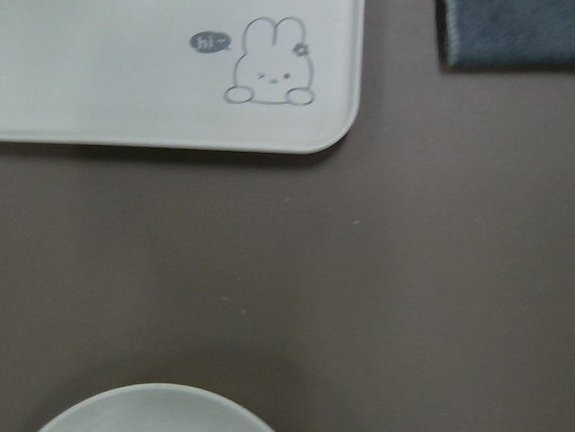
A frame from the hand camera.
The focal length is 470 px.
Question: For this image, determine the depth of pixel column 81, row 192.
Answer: approximately 31.3 cm

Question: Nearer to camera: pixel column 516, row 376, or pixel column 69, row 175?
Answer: pixel column 516, row 376

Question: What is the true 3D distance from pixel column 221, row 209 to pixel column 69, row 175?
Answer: approximately 10.7 cm

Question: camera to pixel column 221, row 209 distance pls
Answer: approximately 30.3 cm

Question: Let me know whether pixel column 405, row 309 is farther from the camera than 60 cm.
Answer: no

